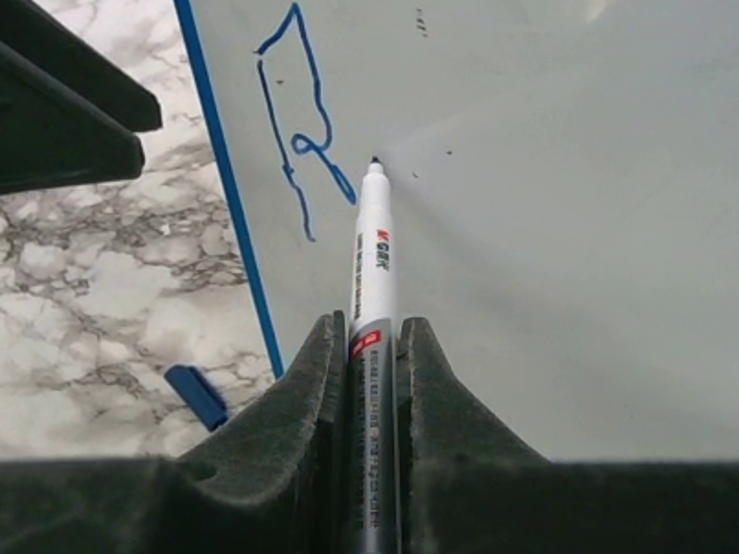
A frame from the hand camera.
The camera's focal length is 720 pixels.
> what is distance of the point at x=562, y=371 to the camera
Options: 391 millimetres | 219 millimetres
219 millimetres
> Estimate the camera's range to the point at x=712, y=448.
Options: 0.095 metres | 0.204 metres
0.204 metres
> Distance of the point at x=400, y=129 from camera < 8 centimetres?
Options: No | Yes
No
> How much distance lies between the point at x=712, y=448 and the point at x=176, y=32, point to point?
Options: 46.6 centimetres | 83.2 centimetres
46.6 centimetres
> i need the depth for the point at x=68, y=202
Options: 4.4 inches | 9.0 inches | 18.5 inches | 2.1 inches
18.5 inches
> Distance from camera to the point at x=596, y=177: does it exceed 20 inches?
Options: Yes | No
No
